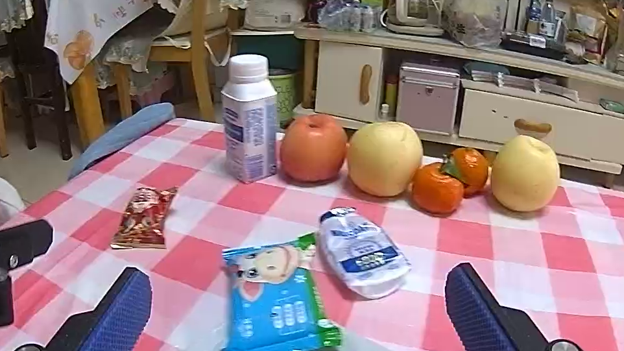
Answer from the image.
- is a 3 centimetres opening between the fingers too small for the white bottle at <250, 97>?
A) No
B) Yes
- B
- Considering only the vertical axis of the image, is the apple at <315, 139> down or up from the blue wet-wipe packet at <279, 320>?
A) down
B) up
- B
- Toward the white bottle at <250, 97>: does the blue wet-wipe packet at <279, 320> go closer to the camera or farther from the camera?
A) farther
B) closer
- A
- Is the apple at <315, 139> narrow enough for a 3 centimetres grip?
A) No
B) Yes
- A
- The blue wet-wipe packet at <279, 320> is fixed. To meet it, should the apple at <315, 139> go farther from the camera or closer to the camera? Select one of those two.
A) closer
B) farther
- A
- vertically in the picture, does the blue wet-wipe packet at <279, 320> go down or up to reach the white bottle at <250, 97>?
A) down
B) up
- B
